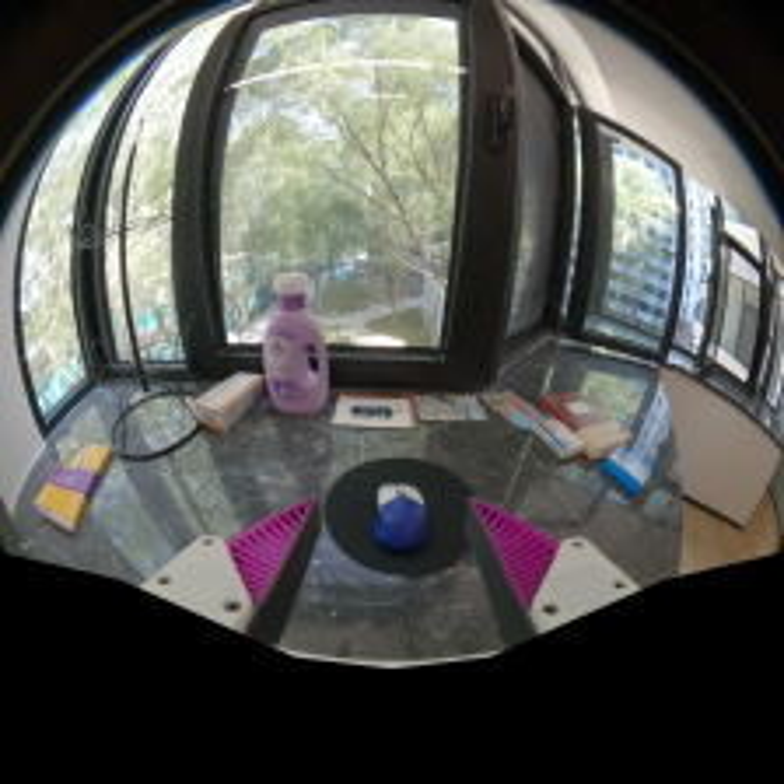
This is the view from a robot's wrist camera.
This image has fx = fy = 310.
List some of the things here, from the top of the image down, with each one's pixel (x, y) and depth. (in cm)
- purple detergent bottle: [292, 383], 56.4 cm
- white and orange box: [222, 407], 51.3 cm
- white card: [351, 411], 62.0 cm
- blue and white box: [631, 470], 43.4 cm
- round black mouse pad: [351, 502], 41.5 cm
- blue computer mouse: [400, 523], 34.0 cm

